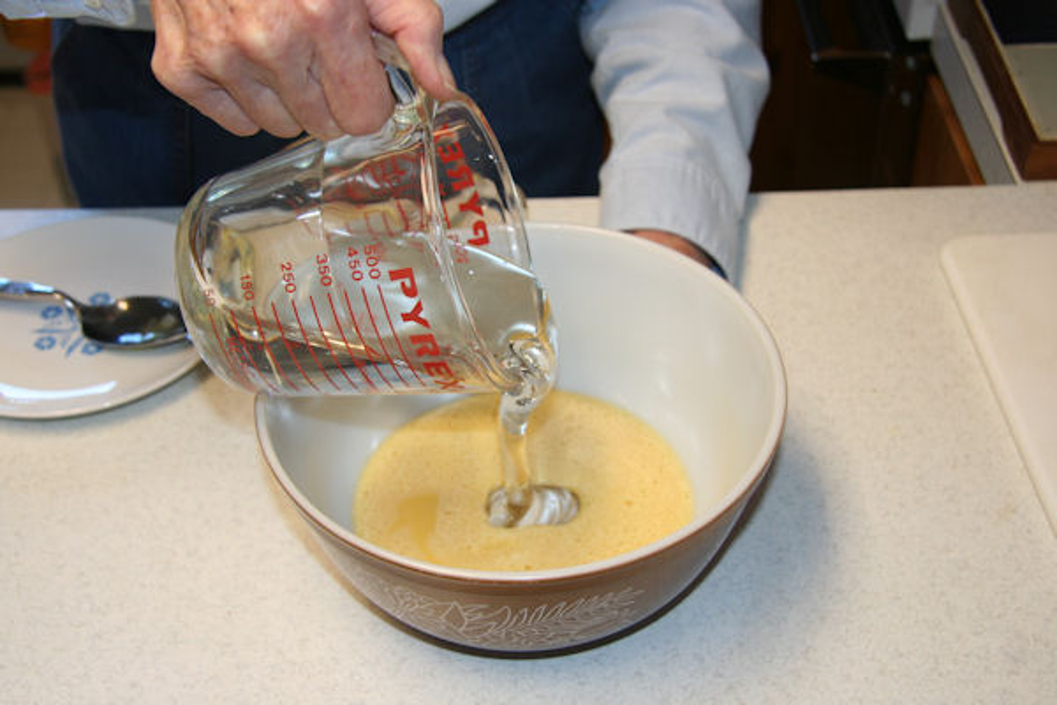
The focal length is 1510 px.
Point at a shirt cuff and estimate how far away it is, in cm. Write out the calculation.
Position in the image: (673, 205)
Opposite edges: (601, 178), (739, 230)
Size in pixels = √((739 − 601)² + (230 − 178)²) = 147 px
True size ≈ 8.3 cm
Depth = focal length × true size / size in pixels = 1510 × 8.3 / 147 = 85.3 cm
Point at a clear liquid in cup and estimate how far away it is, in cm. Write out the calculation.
Position in the image: (386, 333)
Opposite edges: (210, 270), (545, 393)
Size in pixels = √((545 − 210)² + (393 − 270)²) = 357 px
True size ≈ 15.4 cm
Depth = focal length × true size / size in pixels = 1510 × 15.4 / 357 = 65.1 cm
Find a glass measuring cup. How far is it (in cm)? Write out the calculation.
Position in the image: (370, 263)
Opposite edges: (177, 274), (529, 256)
Size in pixels = √((529 − 177)² + (274 − 256)²) = 352 px
True size ≈ 15.3 cm
Depth = focal length × true size / size in pixels = 1510 × 15.3 / 352 = 65.6 cm
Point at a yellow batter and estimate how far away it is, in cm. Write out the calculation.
Position in the image: (561, 452)
Opposite edges: (356, 494), (687, 480)
Size in pixels = √((687 − 356)² + (494 − 480)²) = 331 px
True size ≈ 16.6 cm
Depth = focal length × true size / size in pixels = 1510 × 16.6 / 331 = 75.7 cm
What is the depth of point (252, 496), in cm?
76.1
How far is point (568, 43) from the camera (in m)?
1.018
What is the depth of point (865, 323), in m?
0.842
